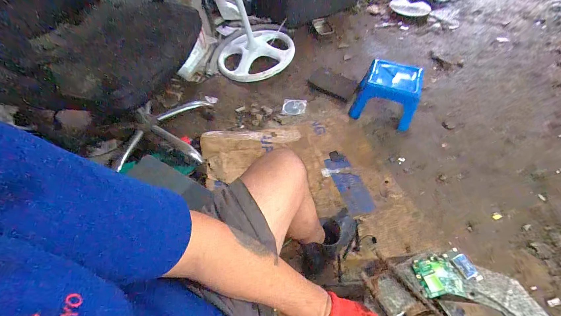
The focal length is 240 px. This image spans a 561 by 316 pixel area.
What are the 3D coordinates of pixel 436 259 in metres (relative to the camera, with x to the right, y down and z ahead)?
(0.331, 0.215, 0.502)

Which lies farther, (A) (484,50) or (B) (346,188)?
(A) (484,50)

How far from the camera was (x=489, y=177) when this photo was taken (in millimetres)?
1063

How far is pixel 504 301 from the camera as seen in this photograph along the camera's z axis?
0.462 metres

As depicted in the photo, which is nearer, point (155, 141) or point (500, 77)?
point (155, 141)

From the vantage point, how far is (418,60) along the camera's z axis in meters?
1.563

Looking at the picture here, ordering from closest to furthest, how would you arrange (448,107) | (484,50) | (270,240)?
(270,240)
(448,107)
(484,50)

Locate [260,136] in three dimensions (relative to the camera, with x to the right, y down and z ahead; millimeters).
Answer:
(-95, -102, 1110)

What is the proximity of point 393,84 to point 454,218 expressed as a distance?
2.096 feet

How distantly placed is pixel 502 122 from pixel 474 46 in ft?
2.190

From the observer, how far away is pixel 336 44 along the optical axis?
4.843ft

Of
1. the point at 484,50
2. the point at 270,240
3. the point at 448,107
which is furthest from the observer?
the point at 484,50

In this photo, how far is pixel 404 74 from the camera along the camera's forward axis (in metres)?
1.132

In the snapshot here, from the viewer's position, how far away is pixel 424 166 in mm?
1099

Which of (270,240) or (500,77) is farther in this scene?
(500,77)

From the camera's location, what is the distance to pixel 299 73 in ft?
4.853

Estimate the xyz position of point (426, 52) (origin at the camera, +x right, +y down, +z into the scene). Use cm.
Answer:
(99.0, -71.7, 160.1)

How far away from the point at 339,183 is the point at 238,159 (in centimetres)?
44.2

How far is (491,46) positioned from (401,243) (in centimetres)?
158.9

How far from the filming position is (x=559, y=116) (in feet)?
4.024

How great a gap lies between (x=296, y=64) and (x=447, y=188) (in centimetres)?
103.3

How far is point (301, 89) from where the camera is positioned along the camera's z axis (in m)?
1.327

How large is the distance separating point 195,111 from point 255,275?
0.973 metres
